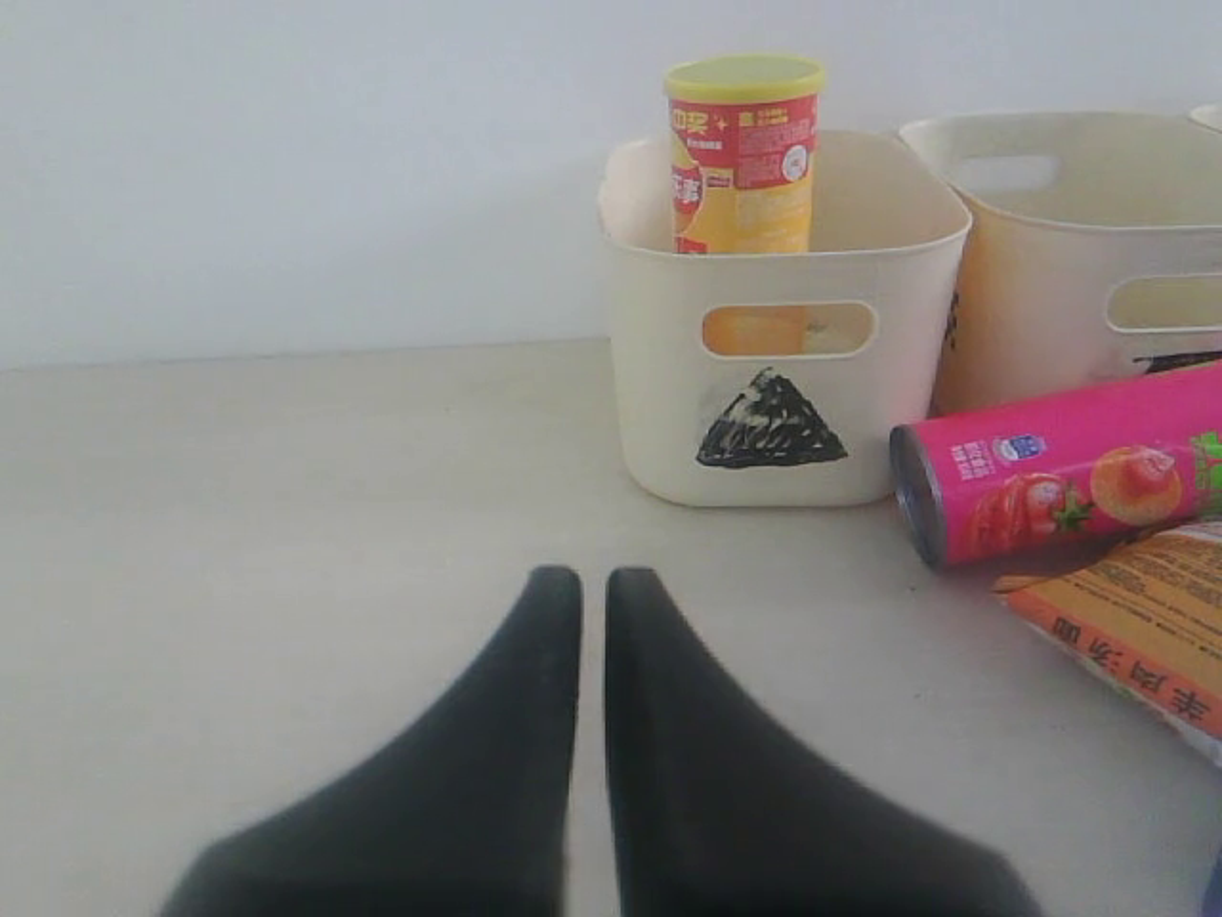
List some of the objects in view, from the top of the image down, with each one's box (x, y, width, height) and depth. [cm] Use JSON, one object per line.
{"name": "white plastic bin", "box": [1190, 103, 32, 29], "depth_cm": 60.6}
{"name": "white plastic bin", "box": [901, 113, 321, 298], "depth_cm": 42.2}
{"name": "white plastic bin", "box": [600, 132, 370, 374], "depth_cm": 45.9}
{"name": "pink cylindrical can", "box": [890, 363, 332, 204], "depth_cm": 38.1}
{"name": "orange snack bag", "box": [997, 520, 225, 219], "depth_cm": 33.7}

